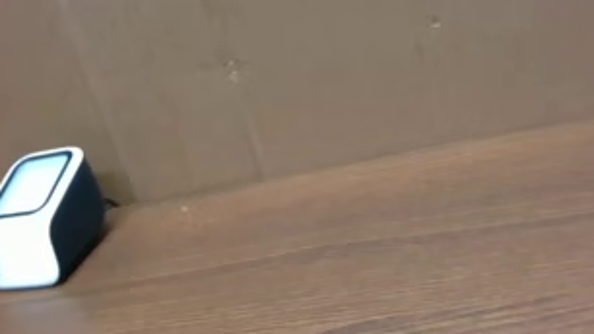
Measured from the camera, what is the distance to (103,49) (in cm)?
62.4

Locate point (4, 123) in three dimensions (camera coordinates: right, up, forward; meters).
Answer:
(-0.317, 0.047, 0.680)

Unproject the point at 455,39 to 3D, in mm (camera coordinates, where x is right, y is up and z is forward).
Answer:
(140, 112, 573)

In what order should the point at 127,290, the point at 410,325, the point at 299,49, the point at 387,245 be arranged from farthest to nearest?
the point at 299,49 → the point at 127,290 → the point at 387,245 → the point at 410,325

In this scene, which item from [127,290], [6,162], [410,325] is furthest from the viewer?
[6,162]

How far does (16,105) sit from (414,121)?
1.360 feet

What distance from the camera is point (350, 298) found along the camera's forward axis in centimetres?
42.4

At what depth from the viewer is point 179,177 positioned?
67.2cm

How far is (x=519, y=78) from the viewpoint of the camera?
57.9 centimetres

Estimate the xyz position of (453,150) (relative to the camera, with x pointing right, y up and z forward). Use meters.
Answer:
(0.146, 0.015, 0.599)

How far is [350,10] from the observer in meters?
0.57

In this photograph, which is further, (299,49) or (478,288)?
(299,49)

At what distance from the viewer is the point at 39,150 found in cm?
68.7

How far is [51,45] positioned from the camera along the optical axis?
63.0 centimetres

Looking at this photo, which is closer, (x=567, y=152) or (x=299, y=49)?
(x=567, y=152)

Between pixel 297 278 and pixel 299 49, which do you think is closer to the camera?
pixel 297 278

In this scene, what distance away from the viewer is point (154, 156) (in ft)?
2.19

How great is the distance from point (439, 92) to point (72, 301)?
378 mm

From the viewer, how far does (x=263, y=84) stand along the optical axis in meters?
0.61

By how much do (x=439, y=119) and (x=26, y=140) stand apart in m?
0.44

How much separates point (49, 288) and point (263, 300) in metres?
0.23

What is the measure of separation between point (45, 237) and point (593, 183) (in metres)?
0.45

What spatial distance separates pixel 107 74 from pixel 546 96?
419 millimetres
